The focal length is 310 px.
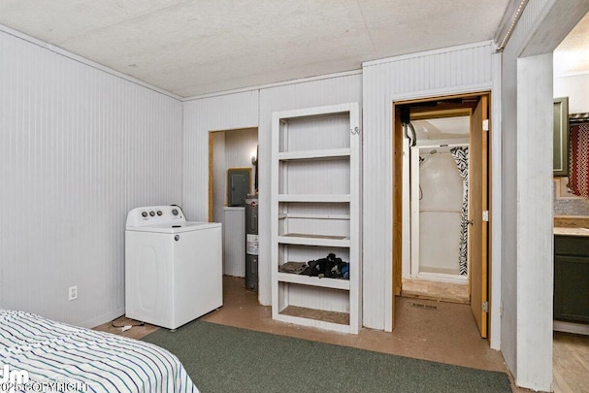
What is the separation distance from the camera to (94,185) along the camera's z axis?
2919mm

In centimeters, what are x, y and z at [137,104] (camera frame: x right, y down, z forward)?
(-168, -99, 335)

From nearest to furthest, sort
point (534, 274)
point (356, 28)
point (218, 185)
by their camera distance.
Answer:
point (534, 274) → point (356, 28) → point (218, 185)

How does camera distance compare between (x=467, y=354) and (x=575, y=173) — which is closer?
(x=467, y=354)

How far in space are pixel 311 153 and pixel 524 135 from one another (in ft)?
5.38

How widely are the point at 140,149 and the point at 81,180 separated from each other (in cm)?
73

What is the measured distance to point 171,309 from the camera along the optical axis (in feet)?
9.12

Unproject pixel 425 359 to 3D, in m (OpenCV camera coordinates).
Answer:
(0.98, 1.22, 2.33)

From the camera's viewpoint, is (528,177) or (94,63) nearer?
(528,177)

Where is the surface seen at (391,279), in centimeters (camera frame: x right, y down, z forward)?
(89, 76, 285)

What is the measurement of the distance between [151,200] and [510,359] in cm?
356

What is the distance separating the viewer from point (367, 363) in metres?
2.27

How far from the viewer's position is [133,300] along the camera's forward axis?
3.02m

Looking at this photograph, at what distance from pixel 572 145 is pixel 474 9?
199cm

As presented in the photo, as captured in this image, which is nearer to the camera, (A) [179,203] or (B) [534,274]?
(B) [534,274]

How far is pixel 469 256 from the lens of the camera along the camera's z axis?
4.02 meters

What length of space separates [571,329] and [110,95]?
15.7ft

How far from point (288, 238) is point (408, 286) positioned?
2174 millimetres

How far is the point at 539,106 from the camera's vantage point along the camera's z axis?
1.95 meters

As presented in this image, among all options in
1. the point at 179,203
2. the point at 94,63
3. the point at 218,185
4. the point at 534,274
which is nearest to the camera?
the point at 534,274

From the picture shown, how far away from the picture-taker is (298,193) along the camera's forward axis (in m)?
3.44

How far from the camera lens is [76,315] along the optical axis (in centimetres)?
274

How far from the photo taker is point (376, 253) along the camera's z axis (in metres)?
2.89
